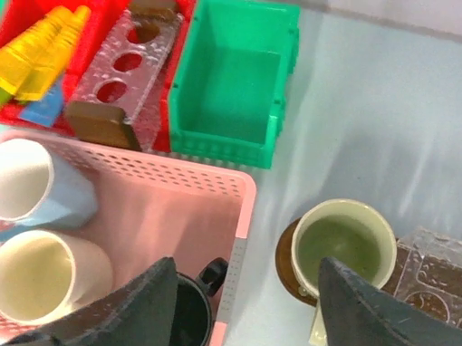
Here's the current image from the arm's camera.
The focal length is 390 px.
Question: Say whether the light blue mug at (40,206) is left of the gripper.
a. No
b. Yes
Answer: b.

Question: Operator question: is the white mug at (51,273) on the right of the gripper?
a. No
b. Yes
Answer: a.

Question: if the hand moves 0.11 m straight ahead, does it still fall short of the light blue mug at (40,206)
a. Yes
b. No
Answer: a.

Question: Measured only along the gripper's pointing direction, how far away from the fingertips is the white mug at (51,273)?
a. 0.154 m
b. 0.335 m
Answer: a.

